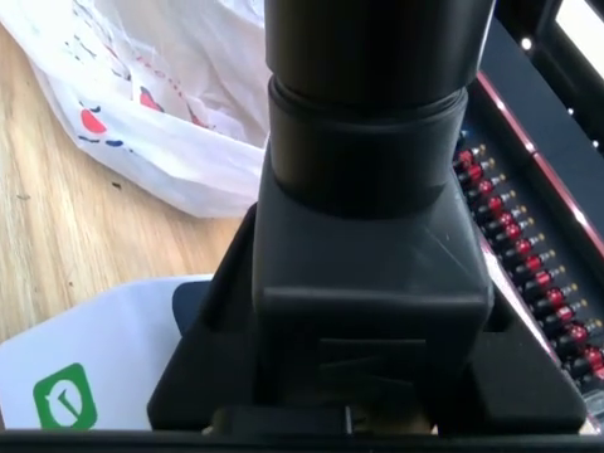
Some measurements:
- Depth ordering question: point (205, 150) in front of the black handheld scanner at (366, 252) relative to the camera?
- No
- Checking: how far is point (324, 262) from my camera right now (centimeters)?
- Approx. 6.3 centimeters
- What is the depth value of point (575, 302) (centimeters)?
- Approx. 192.5 centimeters
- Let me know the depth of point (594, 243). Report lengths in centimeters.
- Approx. 190.7 centimeters
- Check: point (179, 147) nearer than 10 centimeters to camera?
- No
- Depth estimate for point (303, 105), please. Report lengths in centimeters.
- Approx. 6.0 centimeters
